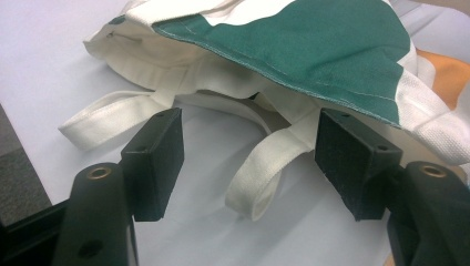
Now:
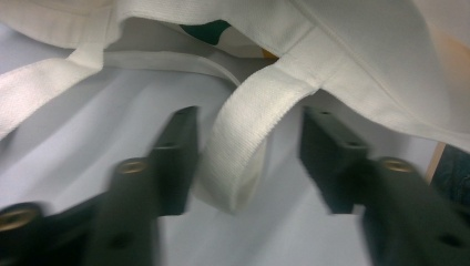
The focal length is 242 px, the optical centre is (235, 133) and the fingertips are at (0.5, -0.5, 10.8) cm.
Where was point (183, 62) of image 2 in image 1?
[230, 107]
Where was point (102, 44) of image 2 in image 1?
[175, 92]
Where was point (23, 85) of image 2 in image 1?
[128, 110]
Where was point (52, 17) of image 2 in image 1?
[141, 66]
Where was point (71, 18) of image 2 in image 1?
[153, 68]
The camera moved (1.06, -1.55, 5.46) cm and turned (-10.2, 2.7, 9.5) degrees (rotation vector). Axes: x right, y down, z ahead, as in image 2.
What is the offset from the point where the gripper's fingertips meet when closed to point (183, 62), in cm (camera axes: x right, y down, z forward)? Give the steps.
Same point in image 1: (230, 107)
Lens distortion: small, but the parallax is too slight for a reliable depth
Estimated depth ≈ 18.8 cm
Right of the camera = (x - centre x) · depth / focal length = (183 - 235) · 18.8 / 242 = -4.0 cm
Down from the camera = (y - centre y) · depth / focal length = (62 - 133) · 18.8 / 242 = -5.5 cm
From the fingertips = (right, down, depth) - fingertips = (-4.0, -5.5, 18.8) - (0.5, -0.5, 10.8) = (-4.5, -5.0, 8.0) cm
Between the fingers? no
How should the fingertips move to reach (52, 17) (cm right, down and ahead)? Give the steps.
Same point in image 1: (141, 66)
Lens distortion: small
Without the rotation = (141, 66) rotated by (10.2, -2.7, -9.5) degrees = (107, 34)
Disparity in x = 107 - 52 = 55 px
Pixels from centre = 107 - 235 = -128 px
Depth = (focal length · move right - pixels from centre · move ahead) / disparity = (242 · 1.06 - (-128) · 5.46) / 55 = (256.52 - (-698.88)) / 55 = 955.4 / 55 = 17.4 cm
Right of the camera ≈ -13.3 cm
Down from the camera ≈ -8.5 cm
From the fingertips = (right, down, depth) - fingertips = (-13.3, -8.5, 17.4) - (0.5, -0.5, 10.8) = (-13.8, -8.0, 6.6) cm
Between the fingers? no
